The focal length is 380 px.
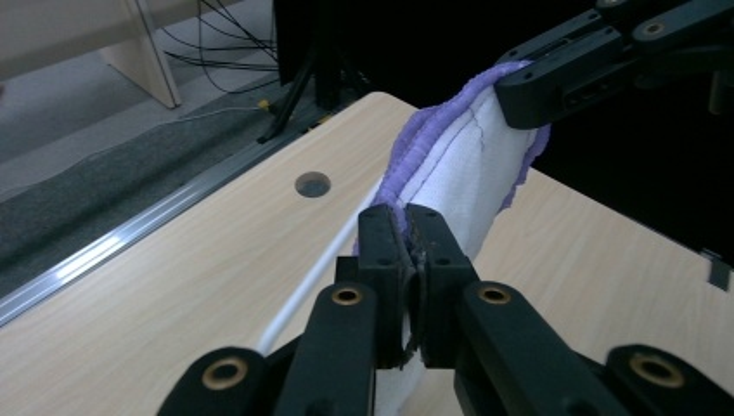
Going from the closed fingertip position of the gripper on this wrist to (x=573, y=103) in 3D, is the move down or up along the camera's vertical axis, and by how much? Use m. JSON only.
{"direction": "up", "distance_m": 0.043}

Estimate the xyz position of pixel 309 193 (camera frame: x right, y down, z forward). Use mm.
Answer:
(-75, -18, 502)

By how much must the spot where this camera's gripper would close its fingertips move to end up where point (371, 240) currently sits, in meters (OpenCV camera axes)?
(-0.009, 0.001, -0.027)

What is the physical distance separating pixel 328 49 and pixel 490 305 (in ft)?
4.878

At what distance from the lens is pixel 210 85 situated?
171.5 centimetres

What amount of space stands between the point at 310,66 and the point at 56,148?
1009 mm

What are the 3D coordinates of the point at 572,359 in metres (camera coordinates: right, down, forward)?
(0.028, 0.021, 0.051)

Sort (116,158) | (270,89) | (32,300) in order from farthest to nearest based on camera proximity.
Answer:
1. (270,89)
2. (116,158)
3. (32,300)

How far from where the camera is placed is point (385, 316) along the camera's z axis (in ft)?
0.248

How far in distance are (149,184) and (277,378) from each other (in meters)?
1.464

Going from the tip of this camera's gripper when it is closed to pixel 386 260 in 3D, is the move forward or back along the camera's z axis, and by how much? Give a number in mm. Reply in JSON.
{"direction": "back", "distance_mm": 35}

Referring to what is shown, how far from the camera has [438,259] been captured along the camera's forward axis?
2.96 inches

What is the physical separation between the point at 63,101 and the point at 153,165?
62.6 cm

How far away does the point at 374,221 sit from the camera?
0.095 metres

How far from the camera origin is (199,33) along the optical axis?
1957 mm

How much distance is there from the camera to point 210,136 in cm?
150.0

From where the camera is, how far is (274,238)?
17.80 inches

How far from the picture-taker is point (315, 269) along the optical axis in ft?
1.397

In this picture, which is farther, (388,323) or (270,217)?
(270,217)

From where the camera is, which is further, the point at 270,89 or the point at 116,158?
the point at 270,89

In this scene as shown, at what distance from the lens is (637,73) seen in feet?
0.385

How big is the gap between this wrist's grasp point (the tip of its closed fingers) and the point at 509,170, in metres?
0.069

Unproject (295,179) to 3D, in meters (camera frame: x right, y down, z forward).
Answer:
(-0.096, -0.038, 0.515)

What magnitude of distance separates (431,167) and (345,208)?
0.373 m

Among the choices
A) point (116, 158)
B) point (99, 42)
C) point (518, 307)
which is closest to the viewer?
point (518, 307)

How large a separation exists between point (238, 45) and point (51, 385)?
1946 millimetres

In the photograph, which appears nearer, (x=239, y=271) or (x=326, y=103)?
(x=239, y=271)
